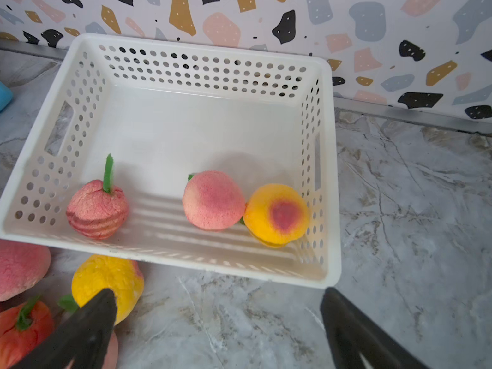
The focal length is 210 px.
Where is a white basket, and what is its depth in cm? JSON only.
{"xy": [186, 109], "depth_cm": 33.9}
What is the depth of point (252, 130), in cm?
32.7
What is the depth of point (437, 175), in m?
0.309
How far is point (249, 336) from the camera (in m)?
0.248
